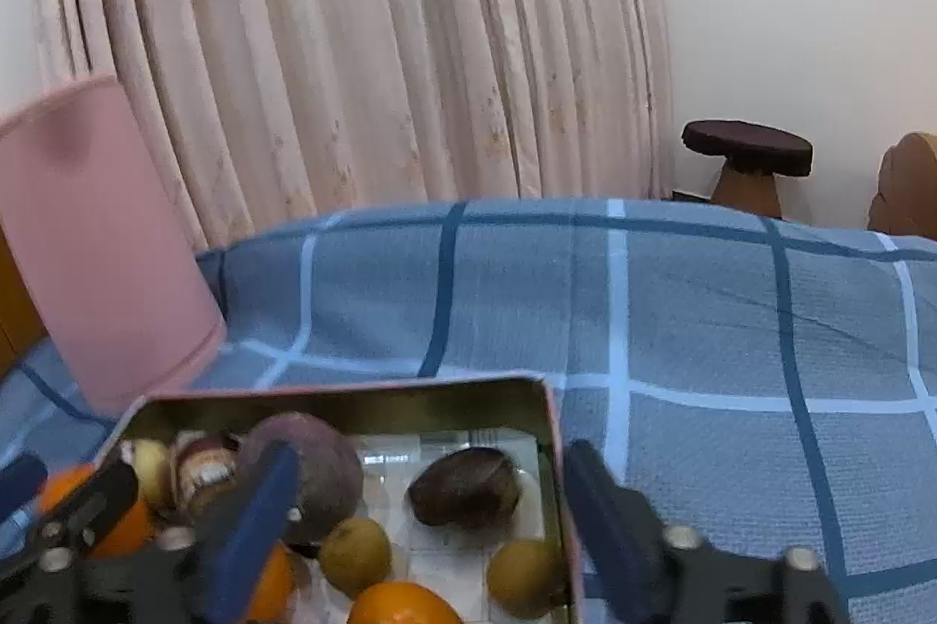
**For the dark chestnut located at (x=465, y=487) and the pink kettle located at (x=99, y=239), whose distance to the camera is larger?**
the pink kettle

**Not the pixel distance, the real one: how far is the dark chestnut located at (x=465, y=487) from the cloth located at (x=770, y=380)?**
roughly 7.0 inches

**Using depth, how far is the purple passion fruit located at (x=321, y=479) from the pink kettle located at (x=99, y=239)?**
roughly 8.4 inches

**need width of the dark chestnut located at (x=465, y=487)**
roughly 1.6 inches

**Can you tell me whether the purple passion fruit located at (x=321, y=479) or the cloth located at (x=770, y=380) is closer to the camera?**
the purple passion fruit

